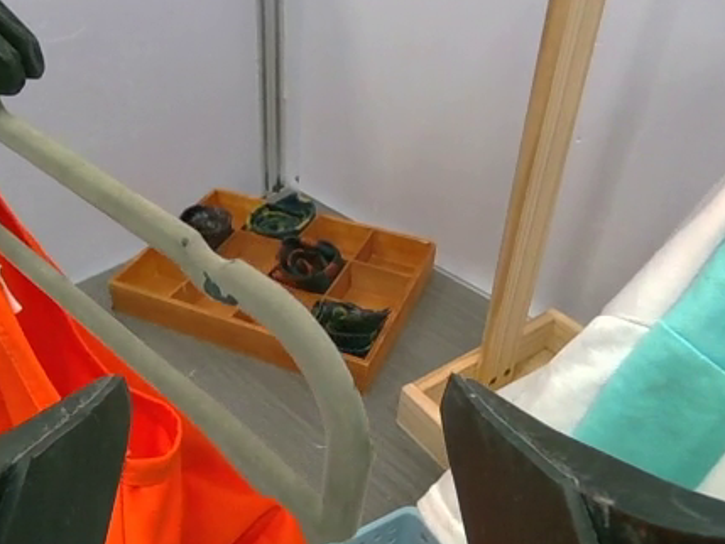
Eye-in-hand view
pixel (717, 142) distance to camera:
660 millimeters.
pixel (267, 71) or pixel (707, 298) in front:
Pixel (707, 298).
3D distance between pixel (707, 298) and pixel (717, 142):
472 millimeters.
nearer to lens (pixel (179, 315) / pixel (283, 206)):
Pixel (179, 315).
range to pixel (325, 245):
859 millimeters.
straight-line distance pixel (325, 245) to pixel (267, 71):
328 millimeters.
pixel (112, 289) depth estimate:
811 millimeters.
